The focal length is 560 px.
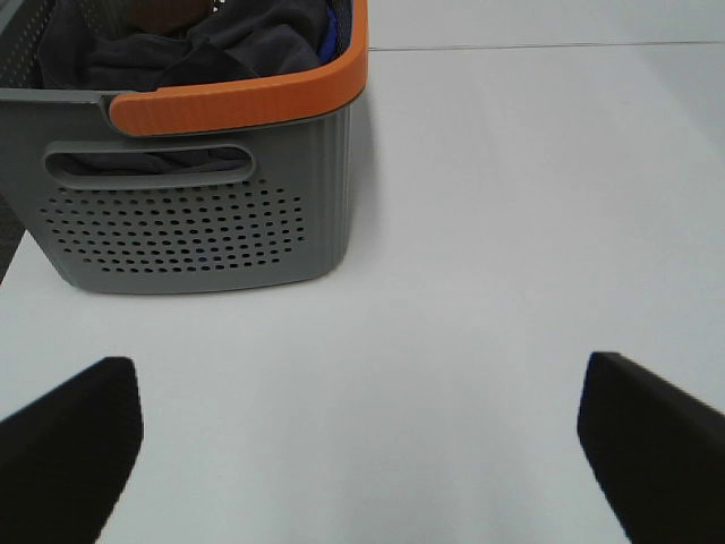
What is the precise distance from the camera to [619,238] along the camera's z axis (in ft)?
1.603

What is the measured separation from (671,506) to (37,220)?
389 millimetres

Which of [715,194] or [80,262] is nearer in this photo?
[80,262]

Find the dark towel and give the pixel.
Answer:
(205, 44)

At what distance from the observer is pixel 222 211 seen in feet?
1.215

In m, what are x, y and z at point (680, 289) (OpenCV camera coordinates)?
(0.256, 0.034, 0.452)

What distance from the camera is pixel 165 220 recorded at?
0.371 meters

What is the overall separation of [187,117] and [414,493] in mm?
257

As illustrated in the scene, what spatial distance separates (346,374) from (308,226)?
0.358 feet

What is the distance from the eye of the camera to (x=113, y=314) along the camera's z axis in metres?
0.431

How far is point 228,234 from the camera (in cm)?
38.7

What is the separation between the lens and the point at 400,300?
44.2 cm

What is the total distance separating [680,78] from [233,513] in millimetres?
661

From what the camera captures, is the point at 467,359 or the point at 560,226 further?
the point at 560,226

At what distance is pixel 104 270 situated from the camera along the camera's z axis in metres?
0.412

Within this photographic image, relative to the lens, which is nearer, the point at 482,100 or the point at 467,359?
the point at 467,359

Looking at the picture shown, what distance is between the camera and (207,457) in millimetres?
359

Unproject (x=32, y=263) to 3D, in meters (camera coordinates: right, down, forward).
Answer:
(-0.269, 0.013, 0.463)
